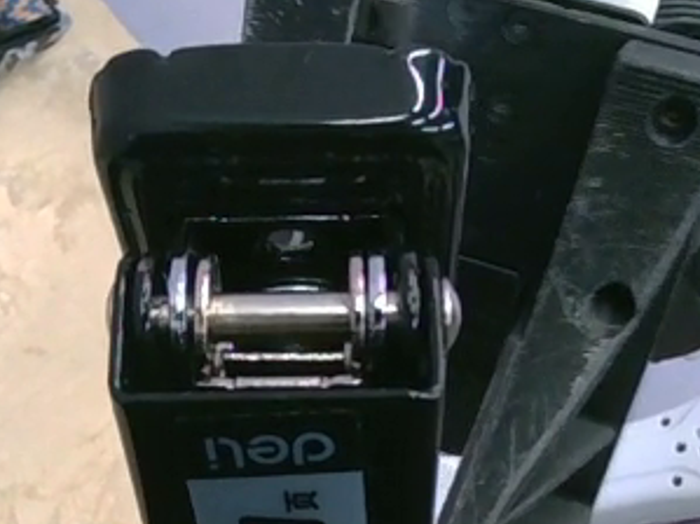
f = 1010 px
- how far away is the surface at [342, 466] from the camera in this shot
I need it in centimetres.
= 8.4
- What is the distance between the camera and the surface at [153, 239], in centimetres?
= 8.5
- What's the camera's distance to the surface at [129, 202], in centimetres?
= 8.4
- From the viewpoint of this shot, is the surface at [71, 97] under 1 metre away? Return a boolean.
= true
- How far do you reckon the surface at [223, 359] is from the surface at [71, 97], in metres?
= 0.721
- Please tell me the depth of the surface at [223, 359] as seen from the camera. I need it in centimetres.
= 8.1
